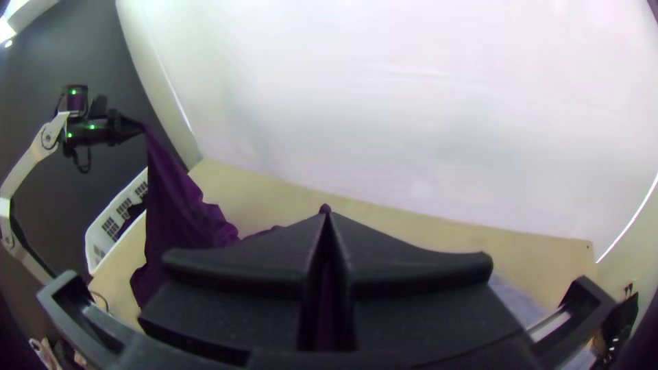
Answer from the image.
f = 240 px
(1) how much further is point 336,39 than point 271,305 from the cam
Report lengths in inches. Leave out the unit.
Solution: 15.6
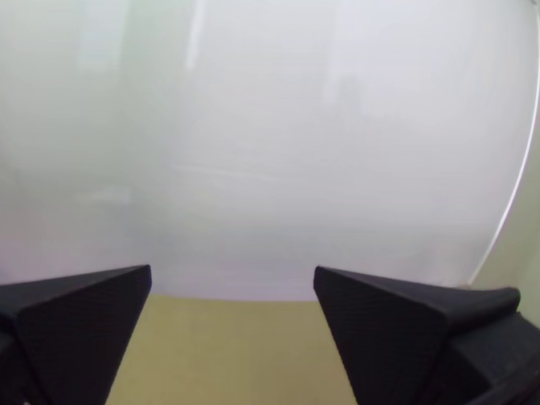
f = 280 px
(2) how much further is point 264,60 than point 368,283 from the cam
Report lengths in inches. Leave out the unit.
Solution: 15.9
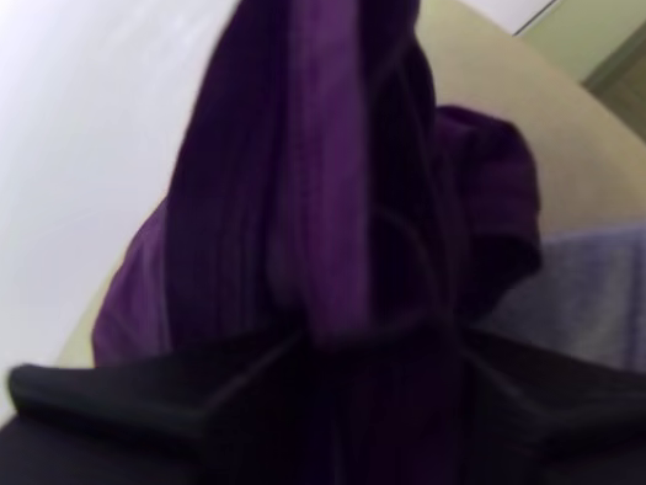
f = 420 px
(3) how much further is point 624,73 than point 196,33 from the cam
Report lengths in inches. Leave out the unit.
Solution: 20.2
